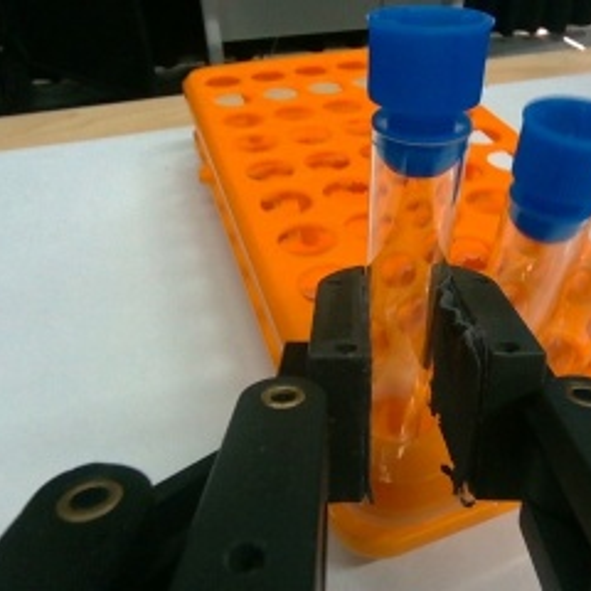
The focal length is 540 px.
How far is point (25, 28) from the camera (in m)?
1.603
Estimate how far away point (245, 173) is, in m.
0.196
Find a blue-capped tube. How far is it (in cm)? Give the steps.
Location: (584, 129)
Endpoints: (507, 293), (587, 103)
Span in pixels = √((587 - 507)² + (293 - 103)²) = 206 px
Actual span ≈ 3.2 cm
Distance = focal length · actual span / span in pixels = 540 · 3.2 / 206 = 8.4 cm
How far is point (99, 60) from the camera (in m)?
1.503
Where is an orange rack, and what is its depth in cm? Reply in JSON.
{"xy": [281, 109], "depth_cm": 23.9}
